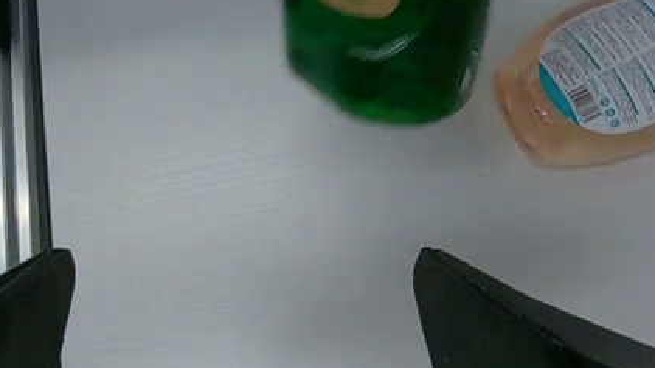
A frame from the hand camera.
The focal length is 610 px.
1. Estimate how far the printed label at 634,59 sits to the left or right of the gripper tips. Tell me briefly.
It's 7.9 inches right.
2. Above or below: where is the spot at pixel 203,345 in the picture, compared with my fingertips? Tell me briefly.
The spot at pixel 203,345 appears below the fingertips in the picture.
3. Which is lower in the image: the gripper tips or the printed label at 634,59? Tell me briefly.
The gripper tips are lower in the image.
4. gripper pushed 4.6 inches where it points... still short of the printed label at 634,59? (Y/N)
Y.
